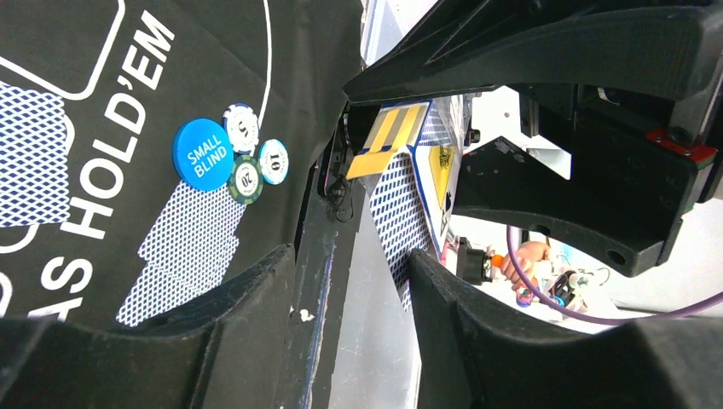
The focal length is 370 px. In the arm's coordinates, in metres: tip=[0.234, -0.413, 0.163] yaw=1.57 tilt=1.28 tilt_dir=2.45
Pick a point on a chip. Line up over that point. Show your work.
Chip: at (245, 181)
Spot straight below the gripper: (123, 233)
Error right in the picture ≈ 0.098 m
Error up in the picture ≈ 0.032 m
Picture right, in the arm's axes = (cos(yaw), sin(yaw)) = (cos(1.57), sin(1.57)) = (0.001, 1.000)
Picture up, in the arm's axes = (-sin(yaw), cos(yaw)) = (-1.000, 0.001)
Move = error right × picture right + error up × picture up = 0.098 × (0.001, 1.000) + 0.032 × (-1.000, 0.001) = (-0.032, 0.098) m
New position = tip + move = (0.234, -0.413) + (-0.032, 0.098) = (0.202, -0.315) m
Distance to move = √((-0.032)² + 0.098²) = 0.103 m
Lined up before moving (within 0.02 m)? 0.103 ≥ 0.02, so no
